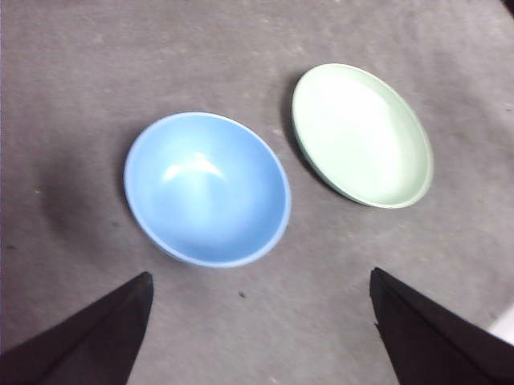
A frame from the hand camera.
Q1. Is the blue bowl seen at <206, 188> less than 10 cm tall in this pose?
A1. Yes.

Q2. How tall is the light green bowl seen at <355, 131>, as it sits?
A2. Its top is 2.3 cm up.

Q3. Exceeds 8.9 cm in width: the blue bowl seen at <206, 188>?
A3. Yes.

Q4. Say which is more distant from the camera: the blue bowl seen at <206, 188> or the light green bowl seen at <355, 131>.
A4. The light green bowl, by depth.

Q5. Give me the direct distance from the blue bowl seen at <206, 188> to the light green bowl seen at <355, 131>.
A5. Close to 22.9 cm.

